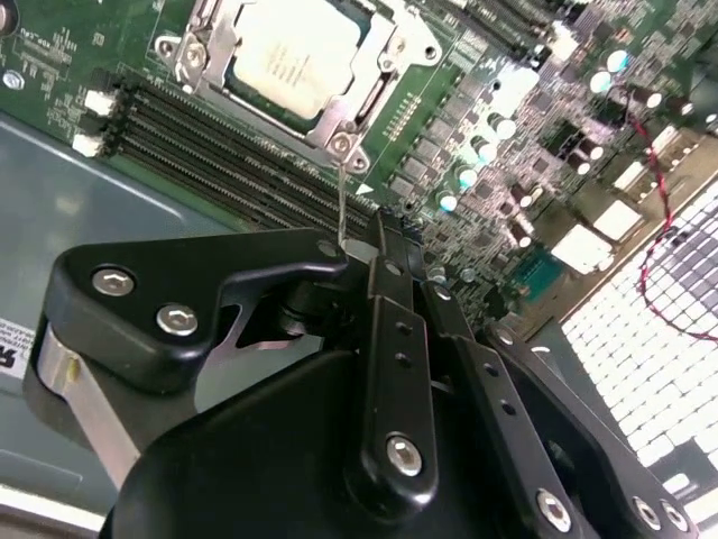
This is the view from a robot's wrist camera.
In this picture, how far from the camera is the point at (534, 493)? Approx. 6.5 cm.
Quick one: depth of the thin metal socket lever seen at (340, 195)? Approx. 21.3 cm.
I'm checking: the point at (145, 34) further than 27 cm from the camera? No.
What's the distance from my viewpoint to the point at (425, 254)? Approx. 23.3 cm.
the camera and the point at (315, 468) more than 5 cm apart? Yes.
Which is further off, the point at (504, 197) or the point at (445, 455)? The point at (504, 197).
